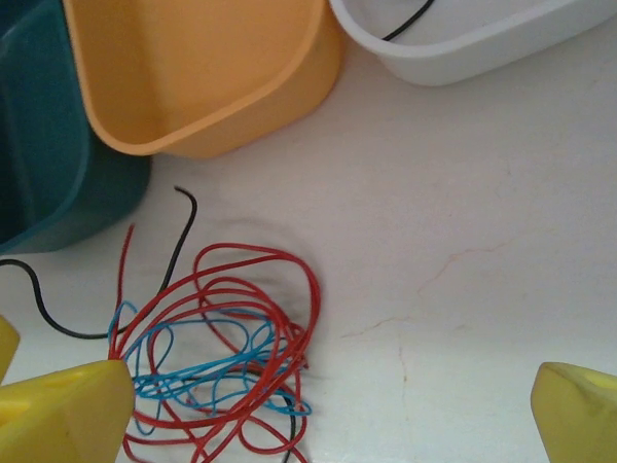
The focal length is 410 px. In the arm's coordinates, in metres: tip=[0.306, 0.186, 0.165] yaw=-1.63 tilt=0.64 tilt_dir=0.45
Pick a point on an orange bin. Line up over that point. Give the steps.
Orange bin: at (188, 74)
Spot straight below the gripper: (420, 318)
Error right in the image ≈ -0.166 m
Error up in the image ≈ 0.174 m
Image right, in the arm's axes = (cos(yaw), sin(yaw)) = (cos(-1.63), sin(-1.63)) = (-0.059, -0.998)
Image up, in the arm's axes = (-sin(yaw), cos(yaw)) = (0.998, -0.059)
Move = error right · image right + error up · image up = -0.166 · (-0.059, -0.998) + 0.174 · (0.998, -0.059) = (0.183, 0.155) m
New position = tip + move = (0.306, 0.186) + (0.183, 0.155) = (0.489, 0.341) m
Length of the move = √(0.183² + 0.155²) = 0.240 m
Lined up before moving (within 0.02 m)? 0.240 ≥ 0.02, so no
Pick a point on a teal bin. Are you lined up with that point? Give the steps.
Teal bin: at (65, 212)
Spot straight below the gripper: (420, 318)
Error right in the image ≈ -0.208 m
Error up in the image ≈ 0.064 m
Image right, in the arm's axes = (cos(yaw), sin(yaw)) = (cos(-1.63), sin(-1.63)) = (-0.059, -0.998)
Image up, in the arm's axes = (-sin(yaw), cos(yaw)) = (0.998, -0.059)
Move = error right · image right + error up · image up = -0.208 · (-0.059, -0.998) + 0.064 · (0.998, -0.059) = (0.076, 0.204) m
New position = tip + move = (0.306, 0.186) + (0.076, 0.204) = (0.382, 0.390) m
Length of the move = √(0.076² + 0.204²) = 0.218 m
Lined up (within 0.02 m)? 0.218 ≥ 0.02, so no
